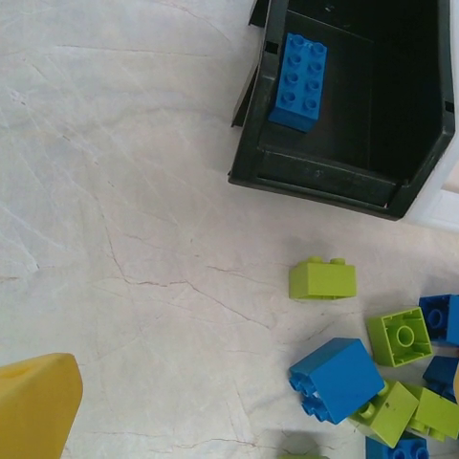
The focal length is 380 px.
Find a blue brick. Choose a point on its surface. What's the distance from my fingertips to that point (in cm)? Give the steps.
Where the fingertips would meet: pixel (267, 372), depth ≈ 9.3 cm
Blue brick: pixel (341, 378), depth ≈ 21.2 cm
Forward = object depth - fingertip depth = 21.2 - 9.3 = 11.9 cm
Right of the fingertips ≈ 4.3 cm
Down from the fingertips ≈ 4.8 cm
Distance = √(forward² + right² + down²) = √(11.9² + 4.3² + 4.8²) = 13.5 cm
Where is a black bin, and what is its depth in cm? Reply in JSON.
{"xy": [375, 115], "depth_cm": 29.3}
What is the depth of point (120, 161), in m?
0.235
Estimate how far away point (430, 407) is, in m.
0.223
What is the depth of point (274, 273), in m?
0.248
